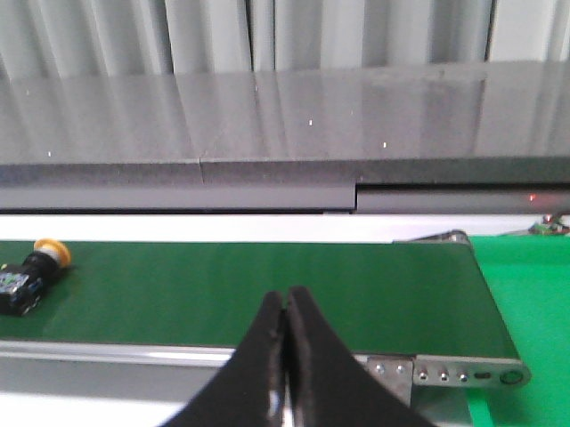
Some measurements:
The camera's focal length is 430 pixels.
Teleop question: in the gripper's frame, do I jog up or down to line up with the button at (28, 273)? down
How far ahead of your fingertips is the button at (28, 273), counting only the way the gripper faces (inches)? 10.6 inches
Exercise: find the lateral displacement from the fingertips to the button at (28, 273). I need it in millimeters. 240 millimeters to the left
